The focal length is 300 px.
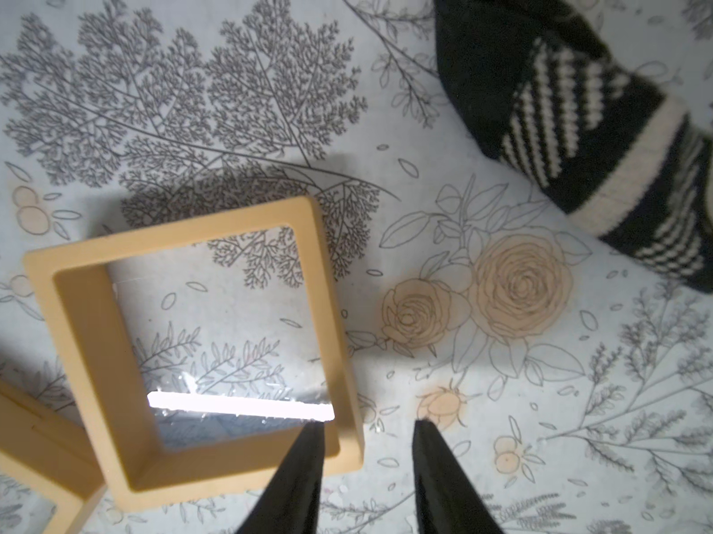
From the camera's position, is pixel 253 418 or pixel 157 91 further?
pixel 253 418

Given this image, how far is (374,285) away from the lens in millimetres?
114

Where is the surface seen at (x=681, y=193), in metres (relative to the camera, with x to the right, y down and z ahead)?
(0.097, -0.021, 0.085)

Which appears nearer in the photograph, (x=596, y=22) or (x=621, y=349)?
(x=596, y=22)

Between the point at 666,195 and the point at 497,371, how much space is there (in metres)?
0.08

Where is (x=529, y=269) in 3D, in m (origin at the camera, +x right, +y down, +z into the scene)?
(0.066, 0.001, 0.111)

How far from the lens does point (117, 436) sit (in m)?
0.11

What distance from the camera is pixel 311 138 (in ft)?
0.34

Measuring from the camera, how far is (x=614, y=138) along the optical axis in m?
0.07

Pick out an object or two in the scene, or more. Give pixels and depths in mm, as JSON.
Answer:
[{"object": "worktop", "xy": [615, 392], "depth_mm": 120}, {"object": "yellow brooch box", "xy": [101, 370], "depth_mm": 105}, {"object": "black-and-white striped sock", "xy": [592, 138], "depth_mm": 73}]

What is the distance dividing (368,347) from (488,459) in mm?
71

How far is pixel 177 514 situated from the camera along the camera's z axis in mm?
133

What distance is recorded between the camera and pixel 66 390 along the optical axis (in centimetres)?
12.4

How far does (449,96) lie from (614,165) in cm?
5.0

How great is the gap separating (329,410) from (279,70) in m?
0.12

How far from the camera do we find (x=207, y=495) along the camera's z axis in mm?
108

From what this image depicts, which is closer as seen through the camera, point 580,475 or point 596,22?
point 596,22

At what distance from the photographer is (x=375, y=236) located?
110mm
